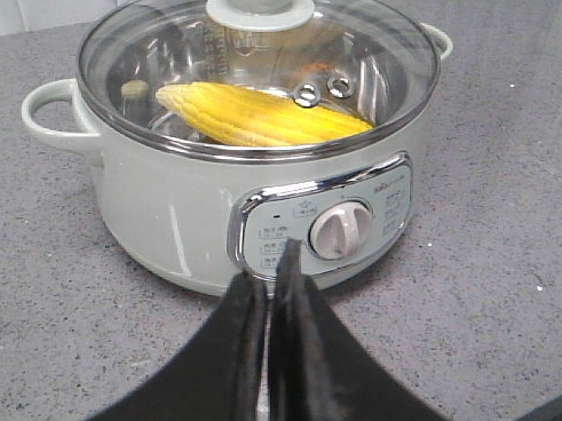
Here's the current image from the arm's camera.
### Depth to point (306, 173), please. Tell me briefly.
The camera is separated from point (306, 173) by 29.9 cm.

### Depth to point (452, 287), please. Tell me briefly.
The camera is separated from point (452, 287) by 40.0 cm.

### Depth to point (15, 14), please. Tell me briefly.
The camera is separated from point (15, 14) by 66.5 cm.

### Depth to point (353, 199), please. Tell me briefly.
The camera is separated from point (353, 199) by 31.7 cm.

